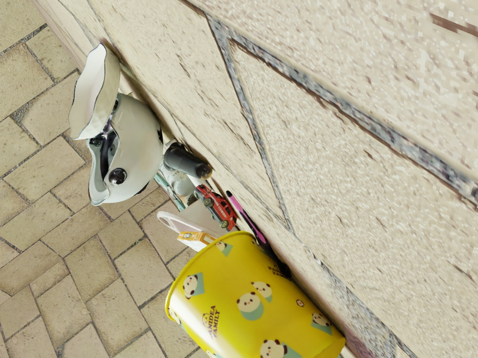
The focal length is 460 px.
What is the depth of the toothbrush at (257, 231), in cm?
79.9
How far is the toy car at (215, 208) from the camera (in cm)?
92.2
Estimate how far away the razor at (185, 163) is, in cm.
87.3
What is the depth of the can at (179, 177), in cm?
121.2
